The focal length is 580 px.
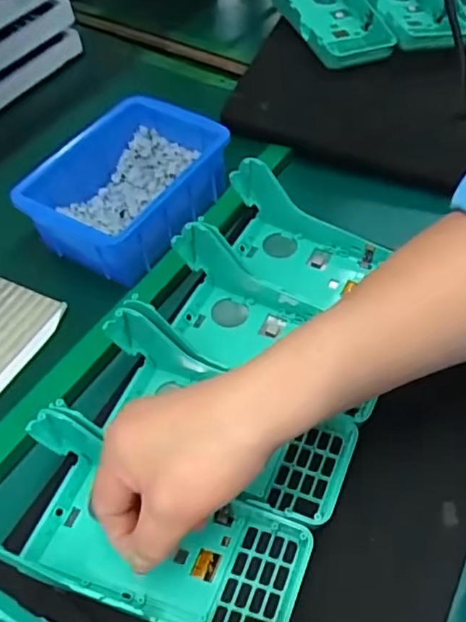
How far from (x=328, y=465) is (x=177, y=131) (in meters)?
0.301

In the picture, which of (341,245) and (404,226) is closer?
(341,245)

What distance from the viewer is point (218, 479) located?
255 millimetres

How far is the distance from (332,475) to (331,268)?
0.570 feet

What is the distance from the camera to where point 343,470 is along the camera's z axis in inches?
13.58

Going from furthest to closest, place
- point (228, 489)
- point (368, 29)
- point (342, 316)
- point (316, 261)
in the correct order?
point (368, 29) → point (316, 261) → point (342, 316) → point (228, 489)

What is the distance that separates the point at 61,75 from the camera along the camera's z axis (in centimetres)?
64.7

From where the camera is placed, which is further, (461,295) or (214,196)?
(214,196)

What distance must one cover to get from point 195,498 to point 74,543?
118 millimetres

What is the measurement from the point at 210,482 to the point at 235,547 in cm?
9.4

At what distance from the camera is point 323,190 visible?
53.5 cm

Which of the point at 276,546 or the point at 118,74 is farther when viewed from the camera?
the point at 118,74

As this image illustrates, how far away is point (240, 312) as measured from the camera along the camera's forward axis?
434 millimetres

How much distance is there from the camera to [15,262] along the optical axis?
0.471m

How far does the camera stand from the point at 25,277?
0.461 metres

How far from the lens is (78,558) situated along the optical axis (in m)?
0.326

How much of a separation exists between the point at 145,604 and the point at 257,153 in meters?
0.398

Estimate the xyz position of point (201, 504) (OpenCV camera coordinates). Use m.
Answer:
(-0.014, 0.087, 0.256)

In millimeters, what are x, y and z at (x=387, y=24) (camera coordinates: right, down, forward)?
(154, -278, 604)

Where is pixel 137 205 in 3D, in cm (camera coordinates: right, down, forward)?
(-7.4, -8.1, 48.9)

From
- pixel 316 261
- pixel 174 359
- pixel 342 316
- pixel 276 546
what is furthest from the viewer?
pixel 316 261

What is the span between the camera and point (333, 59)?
0.591 m

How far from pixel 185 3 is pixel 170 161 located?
0.406 m
